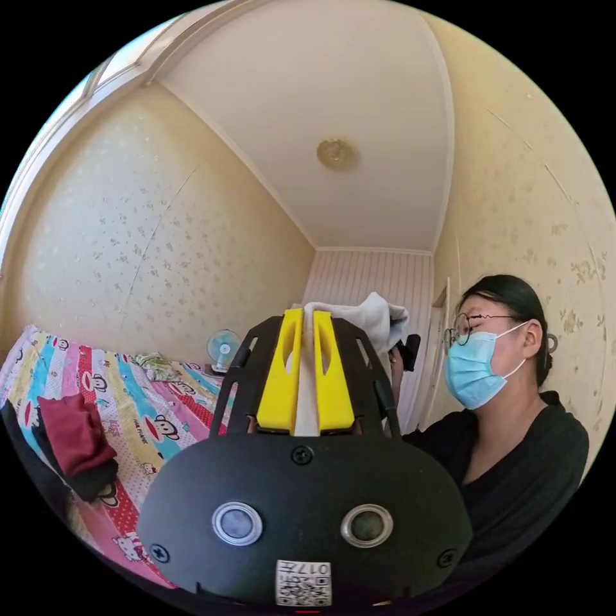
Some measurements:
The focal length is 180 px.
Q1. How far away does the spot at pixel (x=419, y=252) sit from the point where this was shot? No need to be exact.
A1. 2.4 meters

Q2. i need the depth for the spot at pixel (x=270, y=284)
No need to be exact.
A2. 2.2 meters

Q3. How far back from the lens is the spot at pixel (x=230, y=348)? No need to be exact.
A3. 1.5 meters

